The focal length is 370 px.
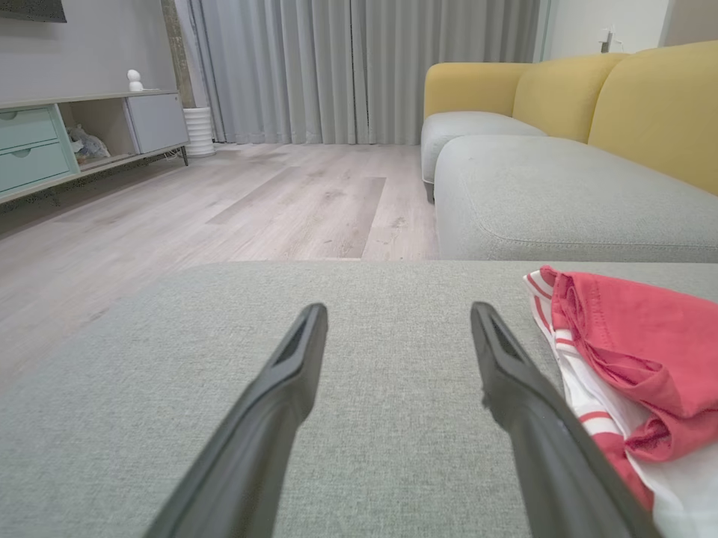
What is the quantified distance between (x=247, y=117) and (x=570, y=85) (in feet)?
9.289

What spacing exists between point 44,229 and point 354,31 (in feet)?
8.729

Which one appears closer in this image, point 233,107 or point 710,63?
point 710,63

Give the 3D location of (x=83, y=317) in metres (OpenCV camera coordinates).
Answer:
(-0.715, 0.128, 0.999)

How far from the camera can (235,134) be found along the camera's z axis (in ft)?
11.757

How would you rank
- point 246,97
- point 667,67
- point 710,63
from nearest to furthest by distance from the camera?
point 710,63, point 667,67, point 246,97

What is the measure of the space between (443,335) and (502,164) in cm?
75.7

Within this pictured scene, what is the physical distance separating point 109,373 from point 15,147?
1880 mm

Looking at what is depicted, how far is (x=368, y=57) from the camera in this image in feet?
10.396

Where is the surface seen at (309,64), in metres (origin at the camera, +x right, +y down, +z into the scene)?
(-0.422, -1.766, 3.256)

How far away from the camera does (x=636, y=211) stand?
0.563 m

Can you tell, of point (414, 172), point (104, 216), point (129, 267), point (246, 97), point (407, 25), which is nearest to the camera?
point (129, 267)

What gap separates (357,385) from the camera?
0.724 feet

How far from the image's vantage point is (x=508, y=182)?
738mm

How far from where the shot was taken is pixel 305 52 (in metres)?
3.222

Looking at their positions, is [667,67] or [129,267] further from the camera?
[129,267]

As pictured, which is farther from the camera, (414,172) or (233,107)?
(233,107)

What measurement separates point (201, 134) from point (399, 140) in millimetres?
1647

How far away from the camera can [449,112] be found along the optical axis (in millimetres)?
2347

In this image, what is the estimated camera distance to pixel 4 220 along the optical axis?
5.830ft

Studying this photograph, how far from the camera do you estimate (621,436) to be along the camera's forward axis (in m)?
0.163

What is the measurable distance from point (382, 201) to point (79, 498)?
5.684 ft

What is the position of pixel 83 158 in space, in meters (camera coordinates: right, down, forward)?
(-1.459, -0.589, 2.063)
